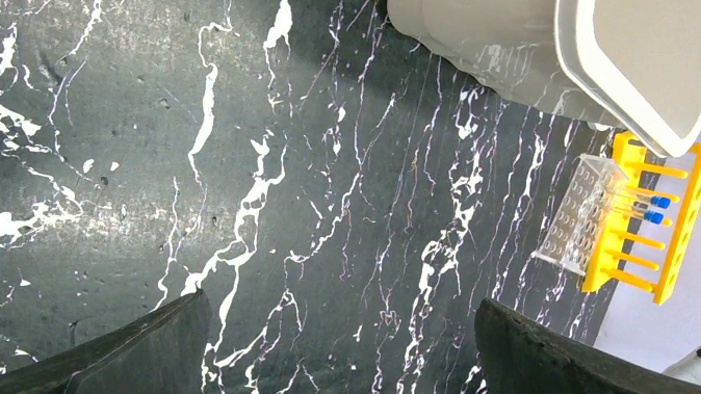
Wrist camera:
How much does the wrist need to advance for the fingertips to be even with the white bin lid? Something like 24.6 centimetres.
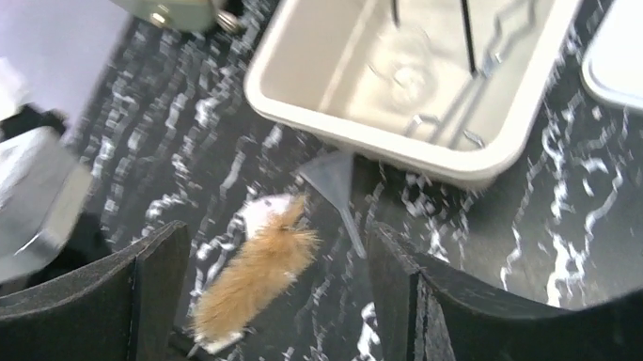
How much does the wrist need to advance for the fingertips to be even with the funnel? Something like 21.4 centimetres.
